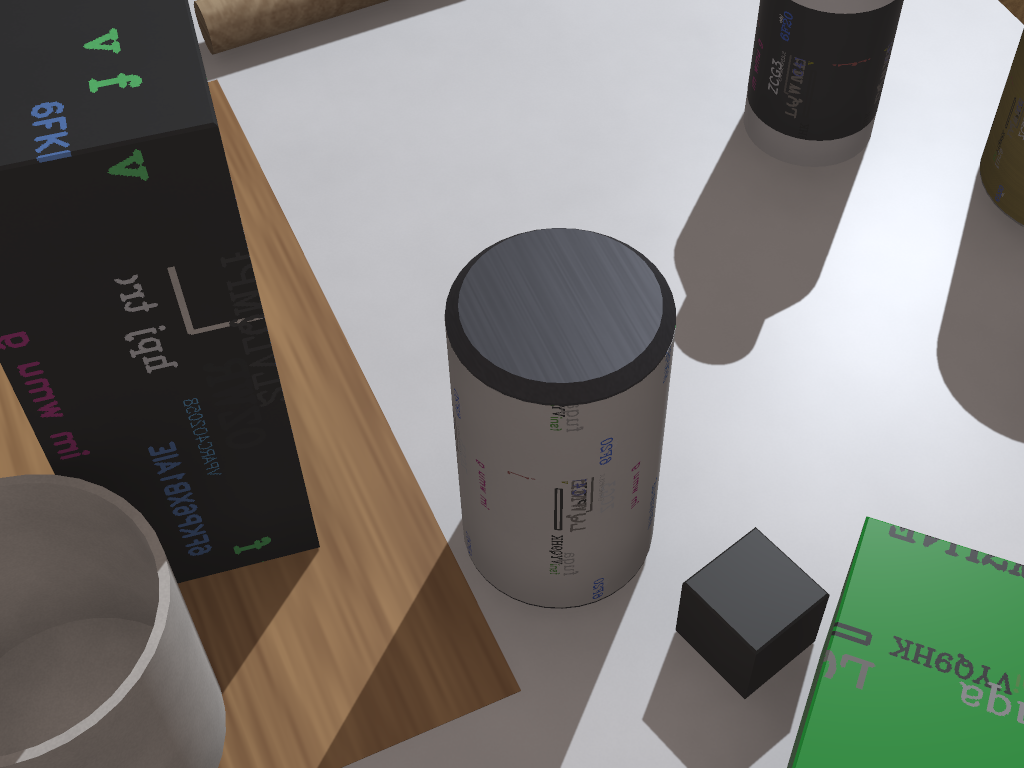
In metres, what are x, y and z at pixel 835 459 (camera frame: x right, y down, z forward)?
(0.117, 0.027, 0.514)

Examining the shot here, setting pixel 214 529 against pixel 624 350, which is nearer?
pixel 624 350

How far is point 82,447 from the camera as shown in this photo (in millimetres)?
417

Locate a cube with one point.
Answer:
(750, 612)

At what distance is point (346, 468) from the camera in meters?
0.515

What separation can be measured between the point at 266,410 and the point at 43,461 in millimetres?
135

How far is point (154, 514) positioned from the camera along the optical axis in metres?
0.452

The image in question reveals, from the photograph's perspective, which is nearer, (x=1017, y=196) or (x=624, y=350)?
(x=624, y=350)

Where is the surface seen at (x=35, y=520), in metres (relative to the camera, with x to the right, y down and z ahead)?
(-0.143, 0.041, 0.426)

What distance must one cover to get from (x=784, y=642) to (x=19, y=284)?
0.250m

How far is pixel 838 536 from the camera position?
19.44 inches

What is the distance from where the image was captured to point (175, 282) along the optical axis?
376mm

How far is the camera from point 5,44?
36.0 cm

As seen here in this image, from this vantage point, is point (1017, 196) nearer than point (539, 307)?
No

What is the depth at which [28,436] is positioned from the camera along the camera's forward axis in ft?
1.728

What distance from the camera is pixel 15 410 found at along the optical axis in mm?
534

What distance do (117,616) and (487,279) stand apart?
17.8 cm

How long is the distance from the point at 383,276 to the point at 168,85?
0.228m
